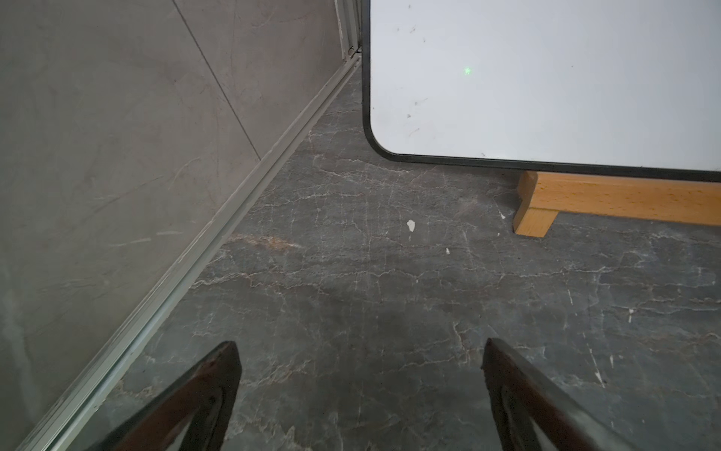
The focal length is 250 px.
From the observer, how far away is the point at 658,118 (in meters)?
0.131

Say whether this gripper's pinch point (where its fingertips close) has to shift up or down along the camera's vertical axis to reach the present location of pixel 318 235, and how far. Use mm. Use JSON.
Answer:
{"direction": "up", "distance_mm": 36}

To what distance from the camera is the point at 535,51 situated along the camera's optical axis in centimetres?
13.2

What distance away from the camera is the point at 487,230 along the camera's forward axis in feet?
0.628

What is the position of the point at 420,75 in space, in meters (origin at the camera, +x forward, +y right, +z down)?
(0.149, 0.036, -0.078)

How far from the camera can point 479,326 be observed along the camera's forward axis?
0.513 feet

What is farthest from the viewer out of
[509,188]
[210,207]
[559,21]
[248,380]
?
[210,207]

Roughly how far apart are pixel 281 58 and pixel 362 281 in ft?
1.017

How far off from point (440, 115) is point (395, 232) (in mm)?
87

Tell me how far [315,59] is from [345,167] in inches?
9.75

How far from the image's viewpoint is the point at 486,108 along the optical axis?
14.8cm

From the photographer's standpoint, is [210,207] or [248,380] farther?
[210,207]

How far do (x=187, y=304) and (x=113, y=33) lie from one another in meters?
0.200

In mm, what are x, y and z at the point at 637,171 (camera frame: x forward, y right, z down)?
(142, 157, -24)

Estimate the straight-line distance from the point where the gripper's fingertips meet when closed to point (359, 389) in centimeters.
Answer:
6.9

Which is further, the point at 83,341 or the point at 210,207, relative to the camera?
the point at 210,207

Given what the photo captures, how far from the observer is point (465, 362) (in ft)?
0.483

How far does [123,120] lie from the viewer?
20.7 cm

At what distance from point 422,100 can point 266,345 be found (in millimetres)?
179

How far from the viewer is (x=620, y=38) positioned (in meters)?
0.122

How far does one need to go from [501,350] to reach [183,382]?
10.2 centimetres

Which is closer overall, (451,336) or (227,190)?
(451,336)

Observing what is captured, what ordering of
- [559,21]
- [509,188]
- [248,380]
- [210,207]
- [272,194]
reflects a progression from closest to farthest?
[559,21]
[248,380]
[509,188]
[272,194]
[210,207]

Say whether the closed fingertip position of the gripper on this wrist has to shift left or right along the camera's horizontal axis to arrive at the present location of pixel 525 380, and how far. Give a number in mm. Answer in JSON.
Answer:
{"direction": "right", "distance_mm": 47}

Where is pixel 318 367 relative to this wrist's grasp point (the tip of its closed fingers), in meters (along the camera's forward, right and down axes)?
(0.062, -0.026, 0.038)

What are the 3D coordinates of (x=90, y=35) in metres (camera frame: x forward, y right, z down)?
(0.179, -0.192, -0.121)

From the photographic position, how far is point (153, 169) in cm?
23.6
